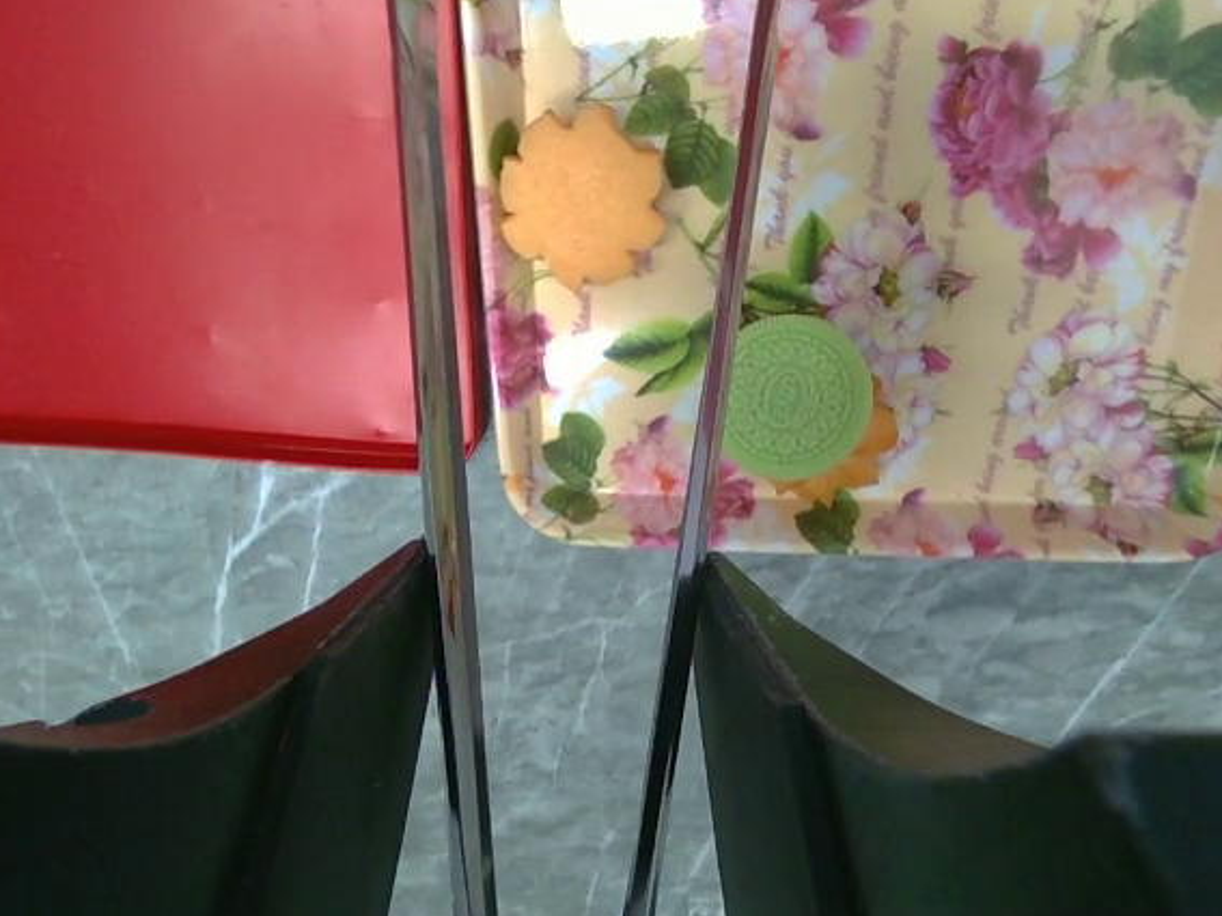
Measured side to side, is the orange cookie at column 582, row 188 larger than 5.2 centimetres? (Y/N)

N

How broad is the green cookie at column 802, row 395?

About 4 centimetres

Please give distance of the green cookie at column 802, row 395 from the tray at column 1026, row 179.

About 8 centimetres

